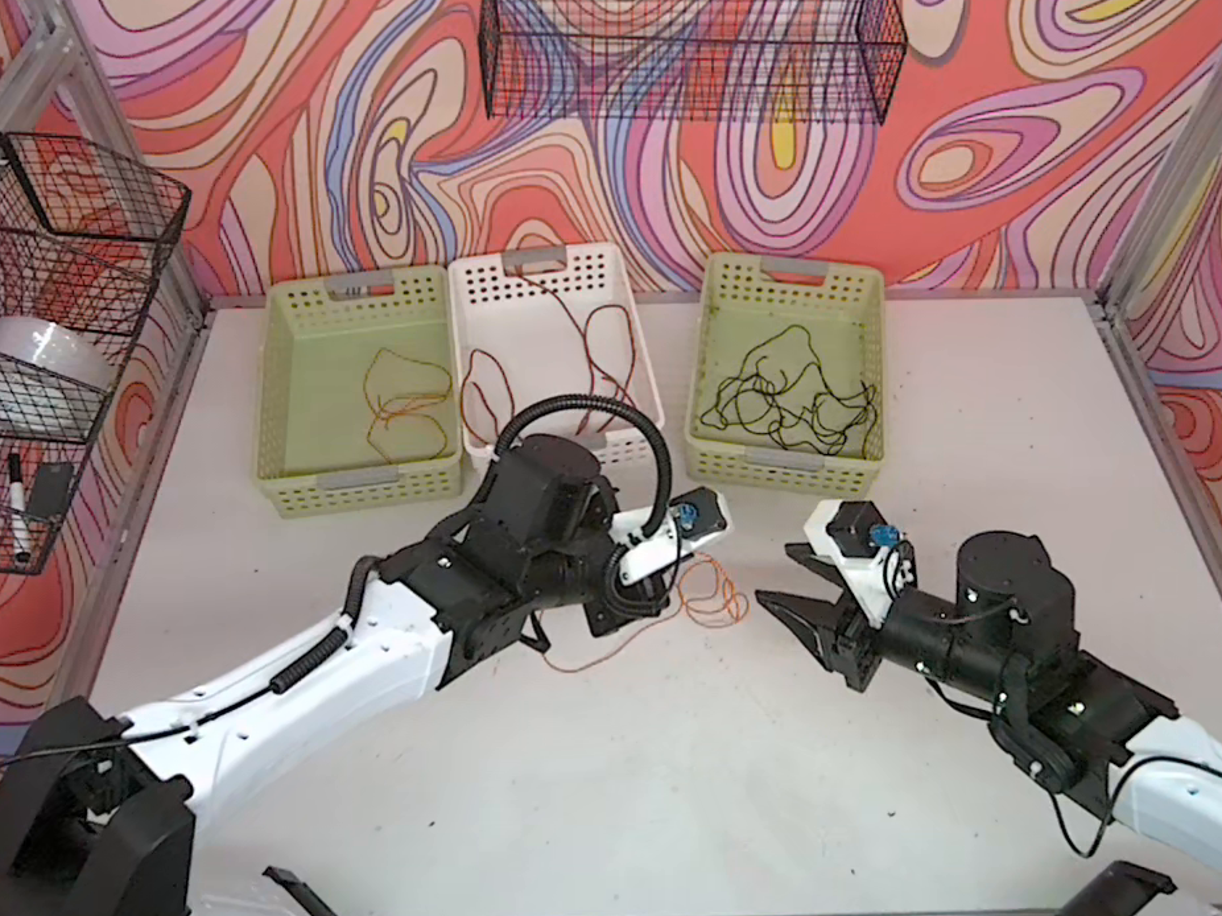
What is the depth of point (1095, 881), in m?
0.702
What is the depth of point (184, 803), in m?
0.428
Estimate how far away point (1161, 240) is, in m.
1.199
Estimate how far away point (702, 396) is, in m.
1.131
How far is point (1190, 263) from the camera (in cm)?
114.3
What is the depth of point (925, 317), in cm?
124.9
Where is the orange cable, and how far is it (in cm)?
(411, 415), 109.7 cm
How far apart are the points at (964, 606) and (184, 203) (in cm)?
73.8
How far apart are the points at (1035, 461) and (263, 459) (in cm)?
84.1
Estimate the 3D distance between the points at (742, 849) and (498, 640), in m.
0.359
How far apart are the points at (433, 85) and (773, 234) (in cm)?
45.2
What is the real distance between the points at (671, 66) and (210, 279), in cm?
64.5
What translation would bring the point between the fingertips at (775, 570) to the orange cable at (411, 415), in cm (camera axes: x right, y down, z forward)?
-36.1, -11.9, 31.5
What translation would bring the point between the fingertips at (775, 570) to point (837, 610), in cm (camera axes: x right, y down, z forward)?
3.1, 1.4, -8.2
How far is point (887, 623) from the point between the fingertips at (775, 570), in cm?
11.1
